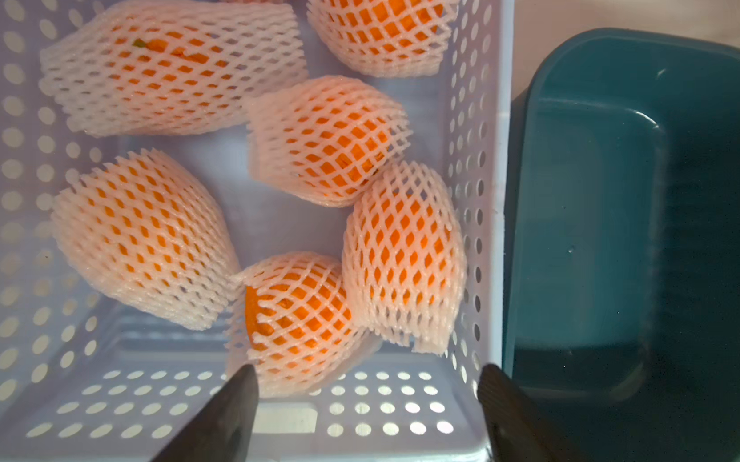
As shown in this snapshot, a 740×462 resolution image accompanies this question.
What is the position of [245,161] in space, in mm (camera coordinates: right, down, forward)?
(-90, -48, 214)

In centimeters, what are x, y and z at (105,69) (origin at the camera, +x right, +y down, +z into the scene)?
(-13.8, -7.9, 15.0)

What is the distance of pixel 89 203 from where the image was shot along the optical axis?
148 millimetres

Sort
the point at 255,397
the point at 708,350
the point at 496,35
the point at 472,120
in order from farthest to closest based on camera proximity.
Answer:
the point at 708,350
the point at 472,120
the point at 496,35
the point at 255,397

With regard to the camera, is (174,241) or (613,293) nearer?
(174,241)

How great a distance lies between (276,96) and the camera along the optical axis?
15.9 cm

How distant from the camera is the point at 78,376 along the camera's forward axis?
0.19 metres

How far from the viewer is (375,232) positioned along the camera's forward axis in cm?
15.6

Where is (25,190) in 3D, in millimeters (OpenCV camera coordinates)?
(-175, -19, 149)

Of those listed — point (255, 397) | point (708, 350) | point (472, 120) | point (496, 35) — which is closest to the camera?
point (255, 397)

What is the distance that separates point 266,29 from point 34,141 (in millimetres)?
133

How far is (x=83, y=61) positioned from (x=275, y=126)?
10.4 centimetres

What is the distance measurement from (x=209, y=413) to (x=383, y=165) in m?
0.13

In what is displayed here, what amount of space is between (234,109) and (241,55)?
0.098 ft

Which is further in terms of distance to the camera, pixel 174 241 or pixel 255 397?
pixel 174 241

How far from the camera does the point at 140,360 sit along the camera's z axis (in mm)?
214

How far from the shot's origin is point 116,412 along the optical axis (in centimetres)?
16.7

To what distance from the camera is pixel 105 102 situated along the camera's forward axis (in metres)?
0.16

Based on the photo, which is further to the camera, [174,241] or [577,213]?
[577,213]

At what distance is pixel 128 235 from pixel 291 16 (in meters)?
0.15

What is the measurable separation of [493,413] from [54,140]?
24.3 cm

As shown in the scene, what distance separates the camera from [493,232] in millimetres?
149

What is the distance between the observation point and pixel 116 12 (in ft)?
0.49
